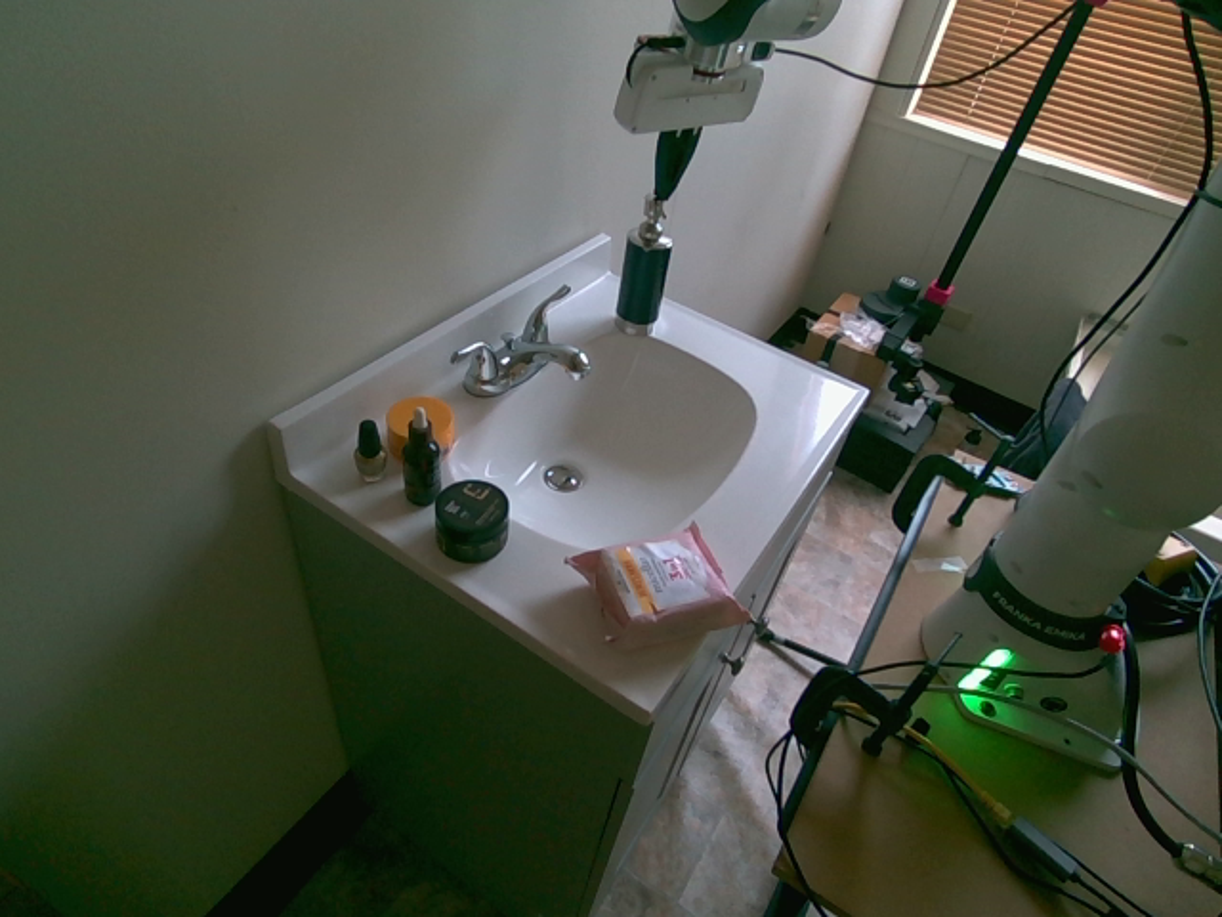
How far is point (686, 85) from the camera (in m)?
0.850
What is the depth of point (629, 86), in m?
0.823
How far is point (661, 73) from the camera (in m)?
0.813
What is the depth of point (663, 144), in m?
0.918
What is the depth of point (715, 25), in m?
0.684
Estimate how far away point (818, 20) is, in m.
0.736
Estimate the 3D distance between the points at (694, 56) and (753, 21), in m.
0.140
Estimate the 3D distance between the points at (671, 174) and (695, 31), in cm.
24.4
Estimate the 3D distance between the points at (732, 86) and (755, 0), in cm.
24.8
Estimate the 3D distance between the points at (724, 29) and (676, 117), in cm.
18.9
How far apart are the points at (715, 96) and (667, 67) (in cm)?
9.5
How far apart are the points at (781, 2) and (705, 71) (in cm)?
15.7
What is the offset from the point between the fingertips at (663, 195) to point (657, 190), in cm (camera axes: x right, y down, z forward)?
-0.8, -0.5, -0.7
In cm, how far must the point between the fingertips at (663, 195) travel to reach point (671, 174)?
3.7
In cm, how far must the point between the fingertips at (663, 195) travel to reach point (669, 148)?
7.2
